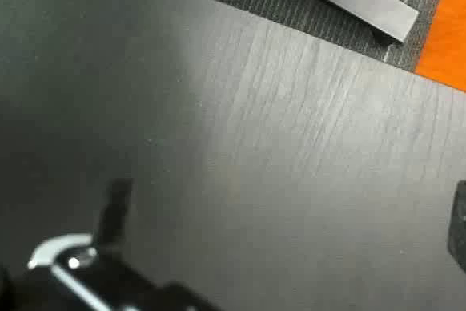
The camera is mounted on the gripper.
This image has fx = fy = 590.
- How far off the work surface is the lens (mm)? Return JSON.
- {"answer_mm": 401}
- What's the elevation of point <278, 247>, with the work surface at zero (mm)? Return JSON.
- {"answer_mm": 0}
